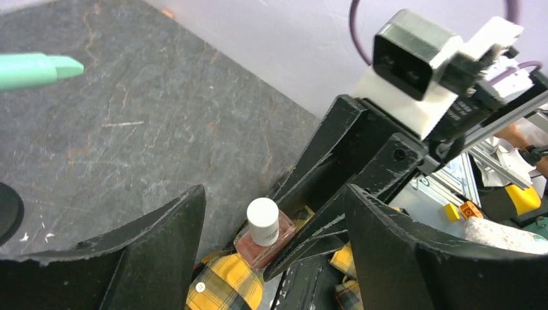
After turning this image 90 degrees to the left, is the black round-based stand at pixel <12, 209> in the top or bottom half?
Answer:
Bottom
To get the black round-based stand at pixel <12, 209> more centred, should the arm rotate the camera a bit right?
Answer:
No
